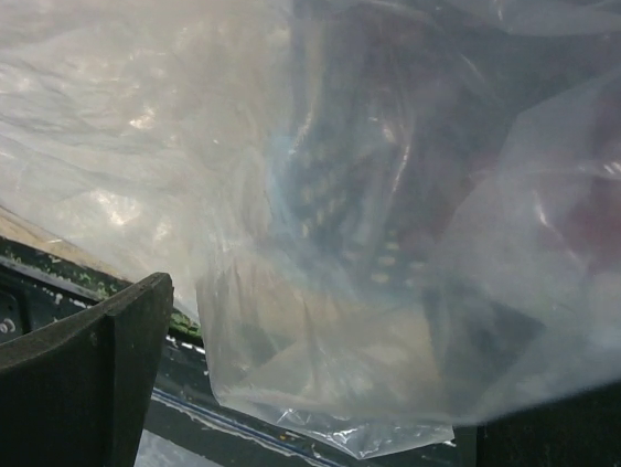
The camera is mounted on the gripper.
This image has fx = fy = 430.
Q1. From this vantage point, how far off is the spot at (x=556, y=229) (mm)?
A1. Roughly 198 millimetres

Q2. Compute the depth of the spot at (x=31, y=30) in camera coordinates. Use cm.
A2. Roughly 26.8 centimetres

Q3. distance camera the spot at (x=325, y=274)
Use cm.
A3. Roughly 24.1 centimetres

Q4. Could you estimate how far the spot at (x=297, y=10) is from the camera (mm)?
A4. Roughly 218 millimetres

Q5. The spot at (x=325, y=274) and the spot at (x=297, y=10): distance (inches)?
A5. Roughly 5.4 inches

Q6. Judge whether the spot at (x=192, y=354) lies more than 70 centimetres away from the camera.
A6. No

